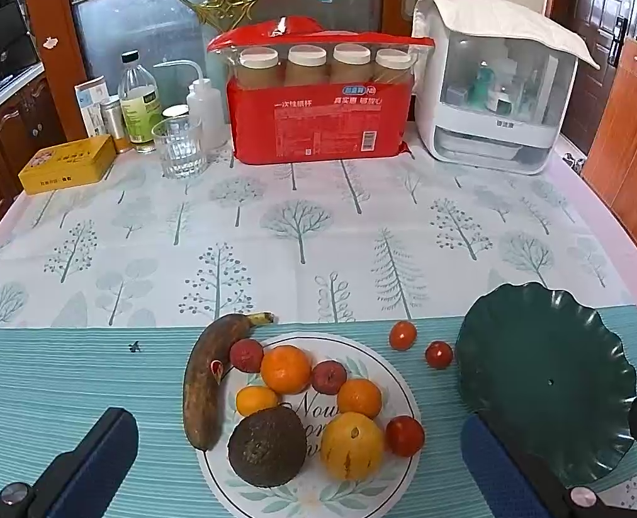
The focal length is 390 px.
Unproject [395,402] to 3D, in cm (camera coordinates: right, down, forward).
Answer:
(7.4, 13.3, 34.0)

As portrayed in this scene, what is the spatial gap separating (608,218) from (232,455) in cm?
73.2

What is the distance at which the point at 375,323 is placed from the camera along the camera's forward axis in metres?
0.404

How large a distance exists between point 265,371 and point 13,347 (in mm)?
326

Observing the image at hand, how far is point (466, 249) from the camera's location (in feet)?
1.616

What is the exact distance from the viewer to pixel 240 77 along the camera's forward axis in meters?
0.504

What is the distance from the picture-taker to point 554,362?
0.360m

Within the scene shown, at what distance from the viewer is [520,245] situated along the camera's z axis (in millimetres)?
505

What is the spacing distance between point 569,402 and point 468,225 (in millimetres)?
285

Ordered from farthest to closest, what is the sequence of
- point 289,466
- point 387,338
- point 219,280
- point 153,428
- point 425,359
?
point 219,280, point 387,338, point 425,359, point 153,428, point 289,466

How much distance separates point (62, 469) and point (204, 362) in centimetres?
26.9

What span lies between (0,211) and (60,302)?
1.406 m

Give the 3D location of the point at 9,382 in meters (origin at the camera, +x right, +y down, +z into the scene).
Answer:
(-0.354, 0.131, 0.323)

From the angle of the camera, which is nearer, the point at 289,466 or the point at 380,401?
the point at 289,466

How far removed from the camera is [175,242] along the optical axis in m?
0.486

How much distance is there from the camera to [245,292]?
1.412 feet

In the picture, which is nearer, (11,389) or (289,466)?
(289,466)

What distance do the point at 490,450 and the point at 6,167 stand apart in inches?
76.94

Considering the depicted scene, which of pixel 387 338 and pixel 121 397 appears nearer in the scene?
pixel 121 397

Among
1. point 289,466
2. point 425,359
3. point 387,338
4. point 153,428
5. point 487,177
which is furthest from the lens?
point 487,177

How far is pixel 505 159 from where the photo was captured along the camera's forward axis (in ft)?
2.116

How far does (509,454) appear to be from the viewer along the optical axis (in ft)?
0.262

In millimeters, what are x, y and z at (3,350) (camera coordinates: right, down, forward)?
(-389, 101, 352)
